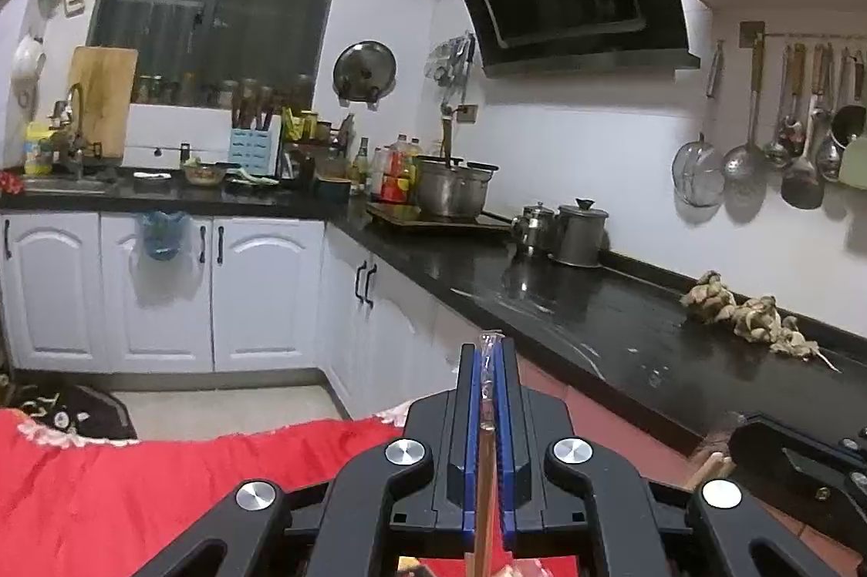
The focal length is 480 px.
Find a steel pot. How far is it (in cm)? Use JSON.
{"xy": [447, 186], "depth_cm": 143.0}
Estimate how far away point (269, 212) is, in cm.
151.1
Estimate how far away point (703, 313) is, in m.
0.859
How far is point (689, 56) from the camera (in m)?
0.986
